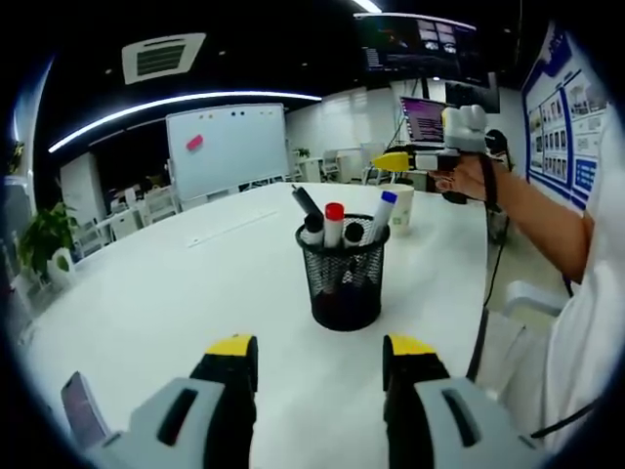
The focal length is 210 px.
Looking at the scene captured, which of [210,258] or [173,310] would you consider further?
[210,258]

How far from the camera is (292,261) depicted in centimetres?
34.9

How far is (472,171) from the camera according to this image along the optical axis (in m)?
0.243

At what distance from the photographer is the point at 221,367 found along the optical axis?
0.232ft

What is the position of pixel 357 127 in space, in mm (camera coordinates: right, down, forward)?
(957, -2828, 4665)

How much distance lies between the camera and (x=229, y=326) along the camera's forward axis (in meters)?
0.214

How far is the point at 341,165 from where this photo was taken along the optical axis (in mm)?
5003

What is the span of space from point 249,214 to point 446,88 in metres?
1.878

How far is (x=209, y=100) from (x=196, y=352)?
5257 mm

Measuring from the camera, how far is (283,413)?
11.7 centimetres

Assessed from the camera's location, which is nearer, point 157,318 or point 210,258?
point 157,318

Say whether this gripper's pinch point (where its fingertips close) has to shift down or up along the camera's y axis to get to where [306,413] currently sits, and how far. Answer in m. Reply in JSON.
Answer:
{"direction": "down", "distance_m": 0.087}

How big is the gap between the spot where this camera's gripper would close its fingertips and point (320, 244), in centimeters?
6.2

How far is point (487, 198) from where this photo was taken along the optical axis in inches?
9.33

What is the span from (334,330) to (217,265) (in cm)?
27.0

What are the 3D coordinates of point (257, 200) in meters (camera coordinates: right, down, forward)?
(-0.274, -0.162, 0.855)

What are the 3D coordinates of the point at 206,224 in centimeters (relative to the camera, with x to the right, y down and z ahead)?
(-39.0, -4.8, 62.8)

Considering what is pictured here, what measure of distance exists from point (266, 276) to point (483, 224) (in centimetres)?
50.7

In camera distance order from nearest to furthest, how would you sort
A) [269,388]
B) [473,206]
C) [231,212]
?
[269,388], [473,206], [231,212]

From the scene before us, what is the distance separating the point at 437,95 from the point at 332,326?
4.726 metres

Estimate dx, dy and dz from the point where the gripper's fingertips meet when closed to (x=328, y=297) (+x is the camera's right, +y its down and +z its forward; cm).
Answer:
(1.0, 0.5, 6.2)

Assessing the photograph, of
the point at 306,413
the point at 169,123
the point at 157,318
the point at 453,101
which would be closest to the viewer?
the point at 306,413

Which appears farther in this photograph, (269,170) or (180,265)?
(269,170)

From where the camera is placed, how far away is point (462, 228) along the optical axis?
388 millimetres

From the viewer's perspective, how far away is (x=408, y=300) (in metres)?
0.226

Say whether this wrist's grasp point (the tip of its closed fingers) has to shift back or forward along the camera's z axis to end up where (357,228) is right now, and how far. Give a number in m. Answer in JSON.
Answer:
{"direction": "forward", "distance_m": 0.029}

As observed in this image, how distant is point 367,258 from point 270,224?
0.427 metres
